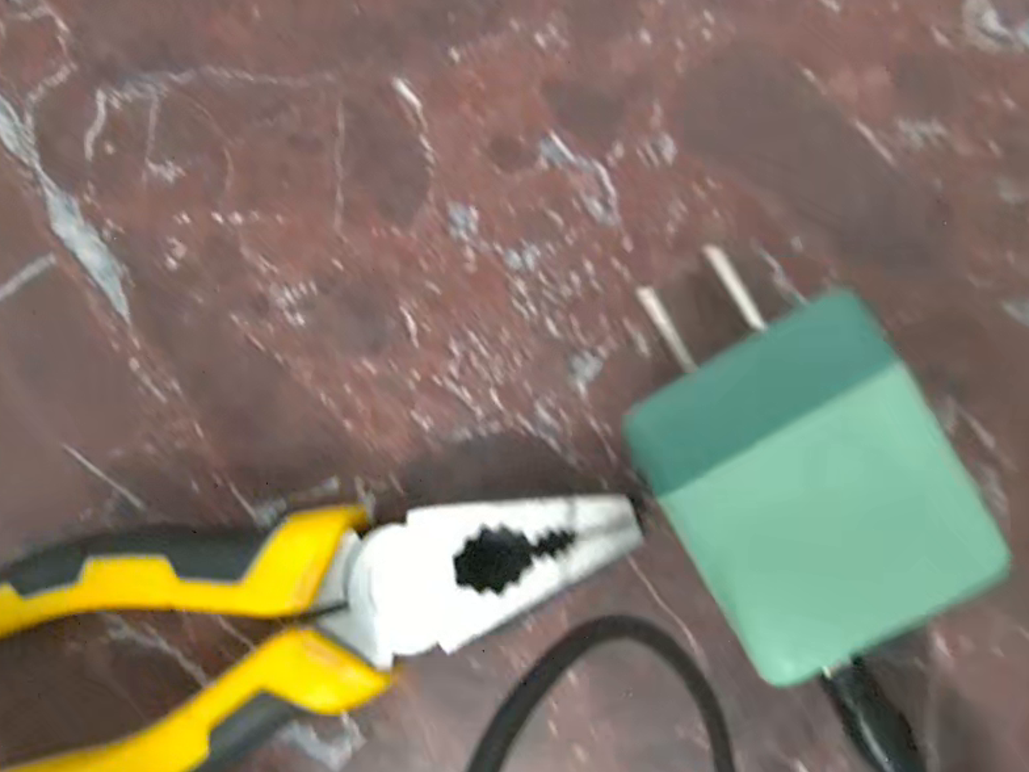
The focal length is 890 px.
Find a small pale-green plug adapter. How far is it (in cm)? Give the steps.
Location: (799, 464)
Edges: (670, 519), (916, 381)
Apparent size = √((916 − 670)² + (519 − 381)²) = 282 px
Physical size ≈ 4.0 cm
Distance from the camera = focal length × physical size ÷ apparent size = 890 × 4.0 ÷ 282 = 12.6 cm
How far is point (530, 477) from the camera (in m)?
0.170
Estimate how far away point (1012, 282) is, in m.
0.151
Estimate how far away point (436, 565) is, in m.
0.158
